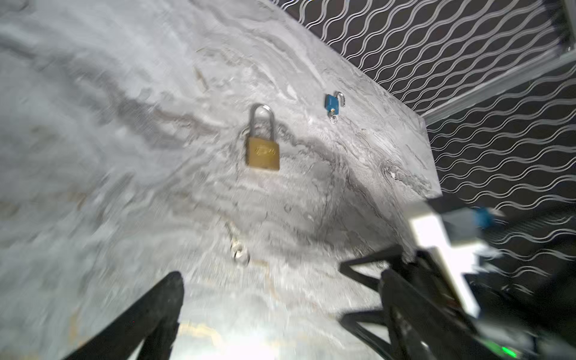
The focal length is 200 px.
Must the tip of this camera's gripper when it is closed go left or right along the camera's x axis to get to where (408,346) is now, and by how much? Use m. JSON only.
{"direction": "right", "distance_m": 0.050}

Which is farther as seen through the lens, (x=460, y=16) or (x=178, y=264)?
(x=460, y=16)

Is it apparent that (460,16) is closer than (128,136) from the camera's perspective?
No

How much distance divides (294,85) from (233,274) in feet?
1.150

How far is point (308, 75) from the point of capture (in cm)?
46.6

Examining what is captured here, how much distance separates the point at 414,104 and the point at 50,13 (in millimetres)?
979

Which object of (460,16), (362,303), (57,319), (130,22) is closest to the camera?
(57,319)

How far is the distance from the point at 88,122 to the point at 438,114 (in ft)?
3.401

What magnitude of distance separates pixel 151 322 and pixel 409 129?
78.8 centimetres

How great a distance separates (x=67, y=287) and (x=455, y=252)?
344 millimetres

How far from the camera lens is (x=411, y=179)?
58.3 cm

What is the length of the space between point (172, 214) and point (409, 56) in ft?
2.507

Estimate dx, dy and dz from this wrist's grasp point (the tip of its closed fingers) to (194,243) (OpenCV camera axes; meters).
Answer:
(-0.108, 0.036, 0.154)

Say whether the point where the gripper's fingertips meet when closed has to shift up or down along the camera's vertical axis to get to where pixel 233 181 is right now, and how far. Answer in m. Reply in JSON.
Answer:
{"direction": "up", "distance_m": 0.033}

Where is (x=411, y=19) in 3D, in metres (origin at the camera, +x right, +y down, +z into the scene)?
(0.350, -0.375, 0.544)

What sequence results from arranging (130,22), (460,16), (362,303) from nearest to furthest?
(130,22), (362,303), (460,16)

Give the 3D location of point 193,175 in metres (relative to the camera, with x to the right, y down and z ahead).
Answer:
(-0.120, 0.010, 0.270)

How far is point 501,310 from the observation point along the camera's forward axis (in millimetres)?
180

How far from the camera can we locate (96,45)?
253 millimetres

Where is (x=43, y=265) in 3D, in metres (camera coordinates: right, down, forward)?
(-0.215, 0.082, 0.181)

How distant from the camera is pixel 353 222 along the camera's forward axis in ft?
1.333

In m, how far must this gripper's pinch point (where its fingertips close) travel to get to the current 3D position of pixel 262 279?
0.209

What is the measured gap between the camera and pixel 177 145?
270 millimetres

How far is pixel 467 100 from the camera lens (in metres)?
0.736

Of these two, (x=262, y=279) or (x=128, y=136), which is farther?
(x=262, y=279)

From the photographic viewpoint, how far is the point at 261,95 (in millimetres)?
372

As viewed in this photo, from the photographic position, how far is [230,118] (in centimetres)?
32.5
